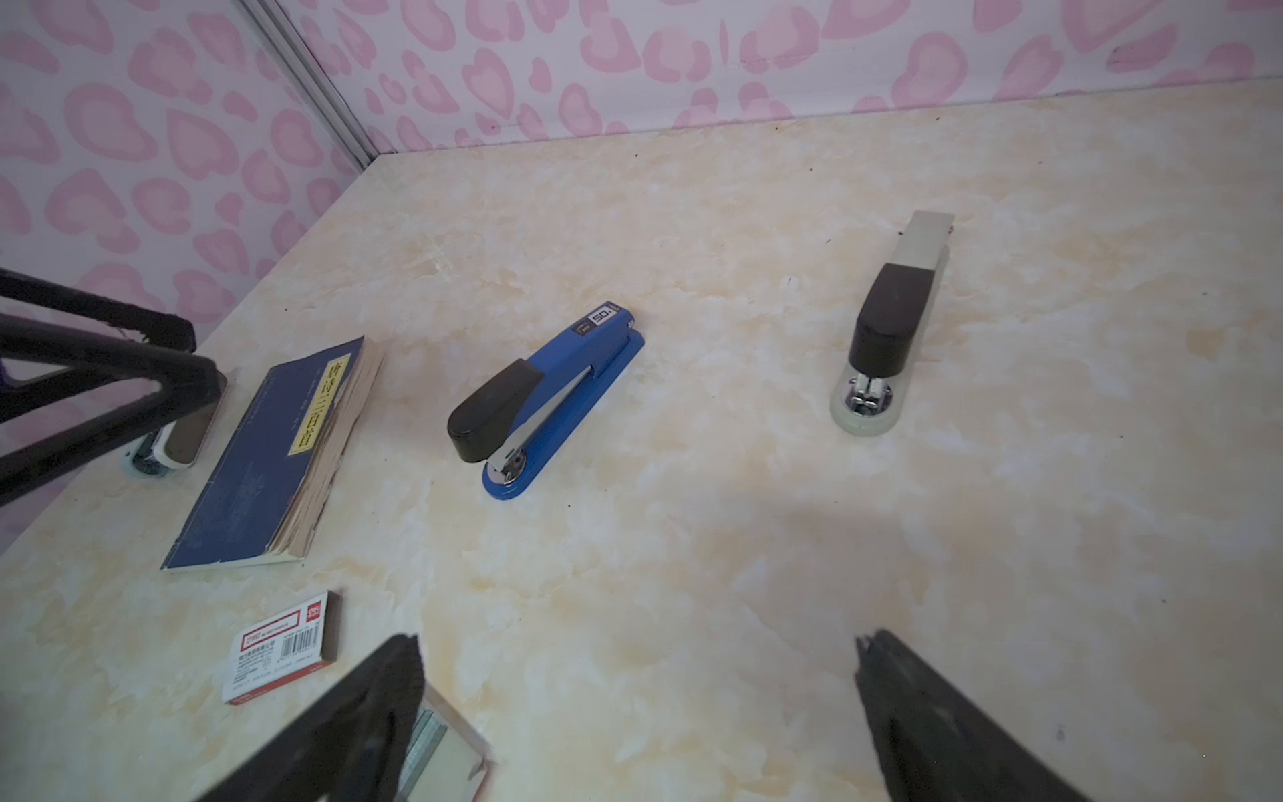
Q1. Of the two ends of the x-interval covering the blue stapler at (x=514, y=422) and the dark blue booklet at (x=251, y=522), which, left or right, is set by the blue stapler at (x=514, y=422)?
A1. right

Q2. Would pushing the dark blue booklet at (x=251, y=522) to the left, as seen from the camera, move it toward the blue stapler at (x=514, y=422)?
A2. no

